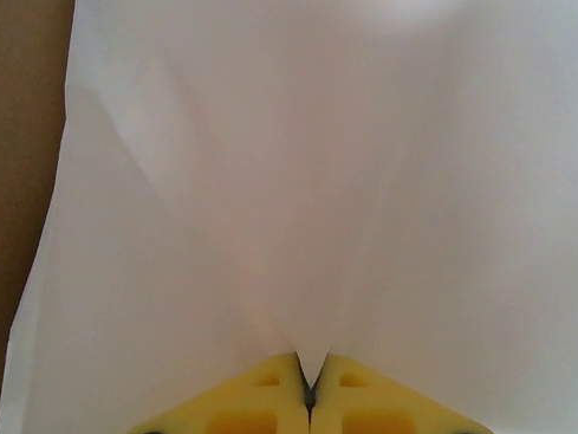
### Tell me the distance between the camera and pixel x=442, y=334.
1) 22.7 cm 2) 10.8 cm
2) 10.8 cm

### How far off is pixel x=423, y=199 from whoever took this picture?
1) 98.6 cm 2) 23.7 cm 3) 48.3 cm 4) 11.6 cm
4) 11.6 cm

### Is pixel x=128, y=277 out past 9 cm from the camera?
1) Yes 2) No
1) Yes

### If I'm looking through this camera, how far away is pixel x=436, y=174?
1) 22.2 cm 2) 42.6 cm 3) 11.5 cm 4) 82.0 cm
3) 11.5 cm

### I'd like the distance from the camera to pixel x=397, y=209.
1) 24.2 cm 2) 5.6 cm 3) 11.7 cm
3) 11.7 cm

### distance from camera to pixel x=91, y=318?
1) 17.3 cm 2) 7.4 cm 3) 26.5 cm 4) 11.3 cm
4) 11.3 cm

### How far into the scene is pixel x=357, y=128, counting from the camera?
1) 24.1 cm 2) 11.6 cm
2) 11.6 cm

